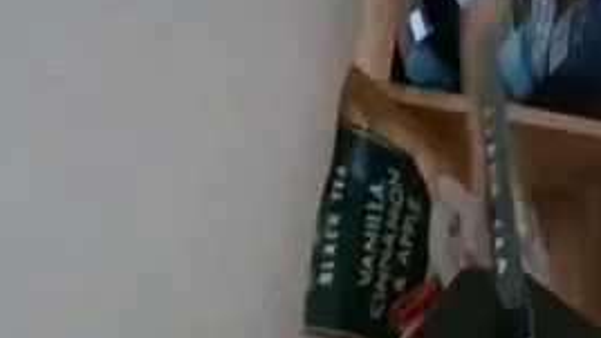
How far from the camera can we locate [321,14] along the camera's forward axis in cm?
22.1

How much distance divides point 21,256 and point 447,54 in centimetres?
11.7

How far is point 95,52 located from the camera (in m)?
0.214

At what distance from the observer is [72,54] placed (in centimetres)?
21.3

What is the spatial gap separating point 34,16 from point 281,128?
0.245 feet

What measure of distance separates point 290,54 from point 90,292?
0.276 feet

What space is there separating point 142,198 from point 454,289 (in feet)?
0.398

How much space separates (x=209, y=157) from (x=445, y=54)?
0.080m

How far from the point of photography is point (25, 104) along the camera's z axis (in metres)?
0.207

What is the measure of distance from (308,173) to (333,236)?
7.6 centimetres

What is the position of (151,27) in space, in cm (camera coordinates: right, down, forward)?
(-4.1, -4.0, 21.7)

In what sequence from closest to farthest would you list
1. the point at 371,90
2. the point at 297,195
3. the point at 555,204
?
the point at 371,90 < the point at 555,204 < the point at 297,195

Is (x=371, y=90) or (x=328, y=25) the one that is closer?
(x=371, y=90)

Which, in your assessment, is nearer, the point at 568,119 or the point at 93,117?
the point at 568,119

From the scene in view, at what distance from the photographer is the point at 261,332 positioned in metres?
0.186

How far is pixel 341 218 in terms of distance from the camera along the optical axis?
130 millimetres

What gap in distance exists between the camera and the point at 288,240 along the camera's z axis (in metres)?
0.196

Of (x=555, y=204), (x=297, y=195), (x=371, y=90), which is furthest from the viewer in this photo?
(x=297, y=195)

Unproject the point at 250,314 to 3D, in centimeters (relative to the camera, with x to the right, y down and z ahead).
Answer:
(-1.2, 3.7, 18.8)

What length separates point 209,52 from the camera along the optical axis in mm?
215

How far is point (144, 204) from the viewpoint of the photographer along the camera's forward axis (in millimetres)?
198

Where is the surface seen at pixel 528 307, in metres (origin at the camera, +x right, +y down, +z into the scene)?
(0.028, 0.017, 0.086)

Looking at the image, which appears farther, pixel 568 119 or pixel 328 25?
pixel 328 25
